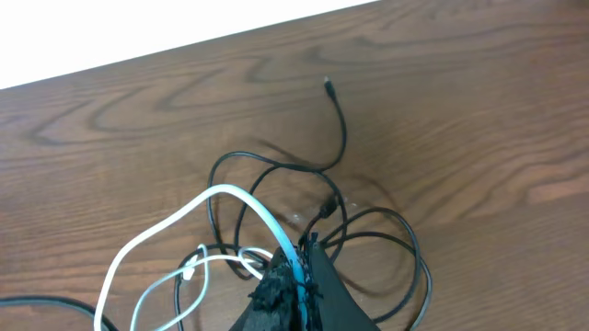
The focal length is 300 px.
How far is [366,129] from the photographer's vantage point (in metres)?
0.386

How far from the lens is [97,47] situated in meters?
0.440

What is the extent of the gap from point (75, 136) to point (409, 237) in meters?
0.468

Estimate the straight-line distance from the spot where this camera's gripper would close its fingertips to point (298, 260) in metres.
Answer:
0.010

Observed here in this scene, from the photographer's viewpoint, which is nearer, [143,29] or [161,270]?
[161,270]

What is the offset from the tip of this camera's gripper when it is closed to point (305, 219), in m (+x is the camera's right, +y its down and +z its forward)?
(0.016, 0.030, 0.254)

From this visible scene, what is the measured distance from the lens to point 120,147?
0.411 meters

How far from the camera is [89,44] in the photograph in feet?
1.419

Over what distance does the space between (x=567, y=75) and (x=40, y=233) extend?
2.329 feet

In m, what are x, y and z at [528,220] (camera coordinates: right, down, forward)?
(0.260, 0.062, 0.325)

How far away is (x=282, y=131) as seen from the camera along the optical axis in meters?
0.397

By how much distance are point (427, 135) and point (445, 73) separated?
0.342ft

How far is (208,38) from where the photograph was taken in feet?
1.543

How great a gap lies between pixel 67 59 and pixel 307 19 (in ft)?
1.218

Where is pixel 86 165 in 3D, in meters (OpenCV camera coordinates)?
(-0.282, 0.001, 0.405)

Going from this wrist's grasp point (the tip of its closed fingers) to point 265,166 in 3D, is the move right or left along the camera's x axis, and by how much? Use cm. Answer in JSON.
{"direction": "left", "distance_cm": 3.3}

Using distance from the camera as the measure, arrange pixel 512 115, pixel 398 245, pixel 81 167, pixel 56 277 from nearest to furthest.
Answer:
pixel 398 245, pixel 56 277, pixel 512 115, pixel 81 167

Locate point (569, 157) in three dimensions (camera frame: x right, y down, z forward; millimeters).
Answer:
(326, -8, 347)

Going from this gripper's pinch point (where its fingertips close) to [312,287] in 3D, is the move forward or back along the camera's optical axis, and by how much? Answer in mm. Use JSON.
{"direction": "back", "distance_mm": 25}

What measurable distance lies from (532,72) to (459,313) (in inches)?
12.97

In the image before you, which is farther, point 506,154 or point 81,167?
point 81,167

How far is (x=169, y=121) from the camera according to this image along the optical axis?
1.376 feet

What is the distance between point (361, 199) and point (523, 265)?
17.8 centimetres

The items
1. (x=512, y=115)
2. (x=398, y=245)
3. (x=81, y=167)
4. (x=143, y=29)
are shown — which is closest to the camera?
(x=398, y=245)

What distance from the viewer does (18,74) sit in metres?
0.451

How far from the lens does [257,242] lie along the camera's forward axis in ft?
1.128
